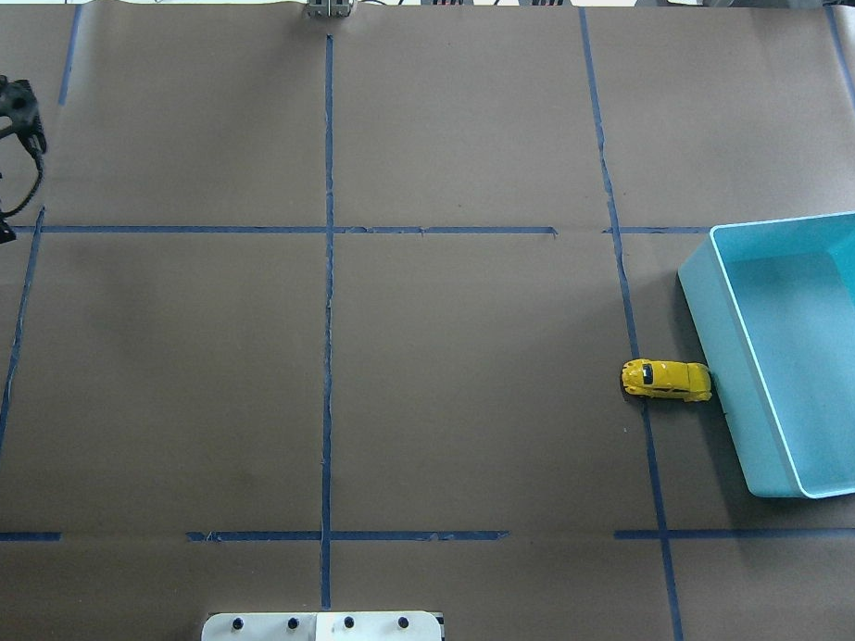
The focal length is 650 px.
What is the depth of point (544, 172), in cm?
93.5
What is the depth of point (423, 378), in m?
0.823
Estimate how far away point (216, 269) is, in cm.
87.9
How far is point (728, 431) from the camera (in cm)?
79.8
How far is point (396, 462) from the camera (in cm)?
78.9
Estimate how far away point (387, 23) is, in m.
1.028
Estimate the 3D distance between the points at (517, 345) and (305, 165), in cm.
39.1
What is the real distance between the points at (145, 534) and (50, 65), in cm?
70.9
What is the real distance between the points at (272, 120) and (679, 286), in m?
0.615
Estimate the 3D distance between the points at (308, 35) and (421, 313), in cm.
49.2
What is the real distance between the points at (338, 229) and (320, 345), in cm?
17.0
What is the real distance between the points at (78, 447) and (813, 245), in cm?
100.2
